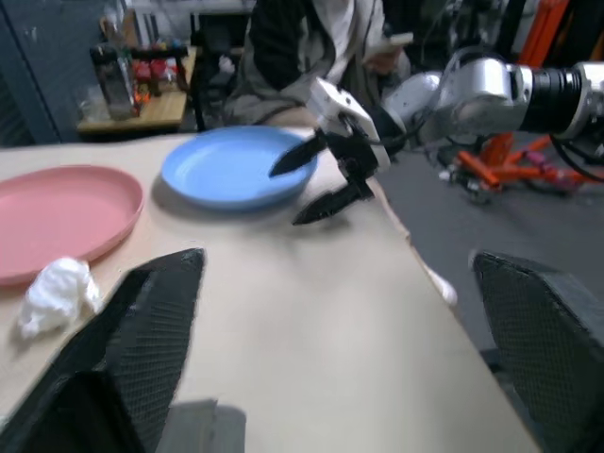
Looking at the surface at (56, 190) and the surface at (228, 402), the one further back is the surface at (56, 190).
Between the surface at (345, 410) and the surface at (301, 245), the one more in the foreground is the surface at (345, 410).
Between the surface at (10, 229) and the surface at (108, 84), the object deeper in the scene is the surface at (108, 84).
